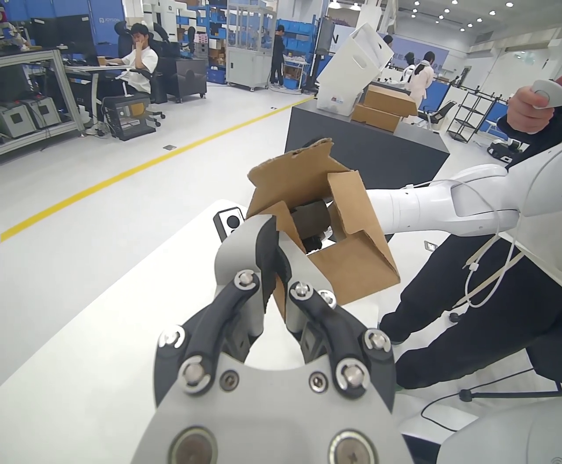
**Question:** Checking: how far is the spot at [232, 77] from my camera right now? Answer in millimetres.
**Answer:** 5184 millimetres

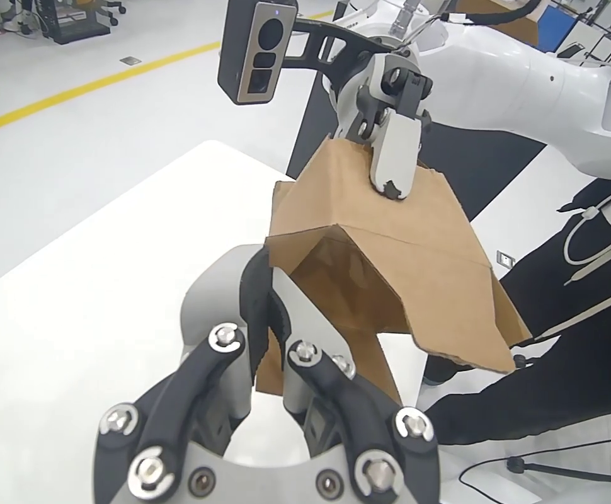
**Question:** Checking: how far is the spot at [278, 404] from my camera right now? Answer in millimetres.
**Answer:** 380 millimetres

